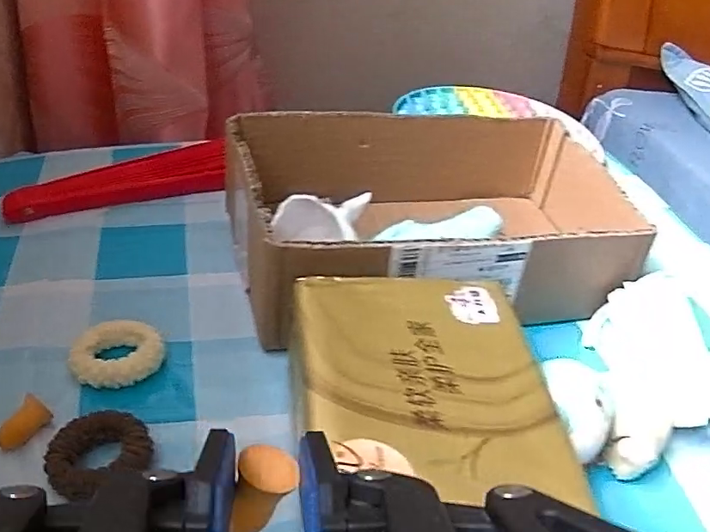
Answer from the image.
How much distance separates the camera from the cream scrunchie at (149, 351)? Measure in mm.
Close to 308 millimetres.
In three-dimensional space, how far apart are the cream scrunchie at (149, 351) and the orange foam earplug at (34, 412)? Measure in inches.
Estimated: 2.5 inches.
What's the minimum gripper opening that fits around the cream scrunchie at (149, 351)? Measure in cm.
It measures about 4.7 centimetres.
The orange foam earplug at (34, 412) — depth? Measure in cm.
27.2 centimetres.
